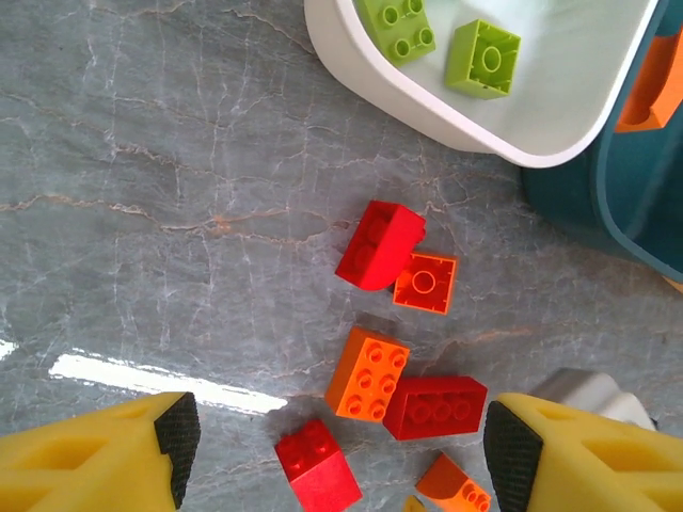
Before I do anything, I need to know how wide one of the loose bricks is.
It measures about 0.036 meters.
what depth is the loose bricks at
0.236 meters or so.
